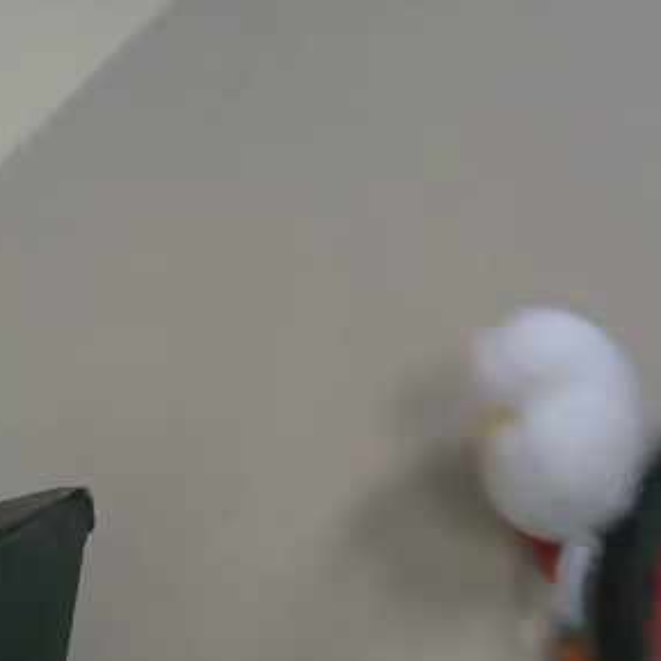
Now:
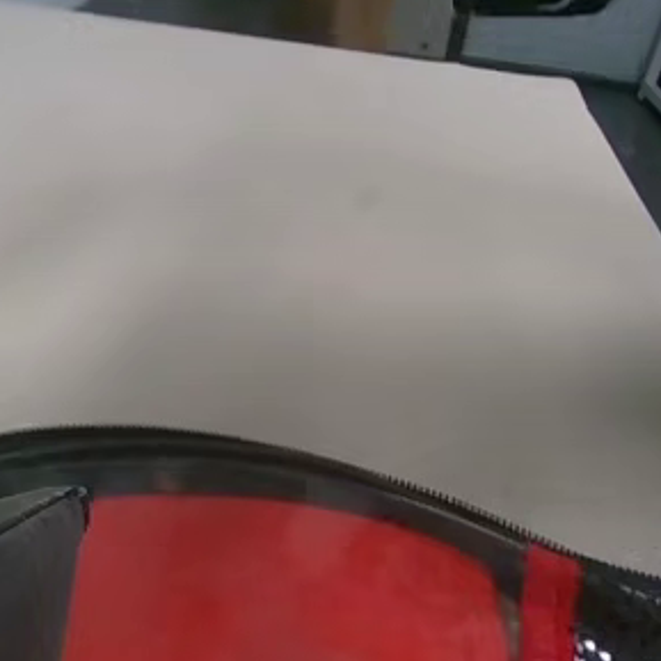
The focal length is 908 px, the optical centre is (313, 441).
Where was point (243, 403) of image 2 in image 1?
out of view
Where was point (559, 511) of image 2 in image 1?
out of view
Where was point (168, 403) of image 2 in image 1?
out of view
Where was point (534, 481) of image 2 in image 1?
out of view
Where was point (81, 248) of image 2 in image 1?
out of view
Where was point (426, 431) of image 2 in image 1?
out of view
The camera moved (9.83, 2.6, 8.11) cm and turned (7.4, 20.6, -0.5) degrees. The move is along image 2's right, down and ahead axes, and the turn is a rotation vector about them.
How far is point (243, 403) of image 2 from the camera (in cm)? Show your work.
Match in image 1: out of view, so can't triangulate
Depth ≈ 25.4 cm
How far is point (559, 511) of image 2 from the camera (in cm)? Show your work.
Match in image 1: out of view, so can't triangulate
Depth ≈ 23.2 cm
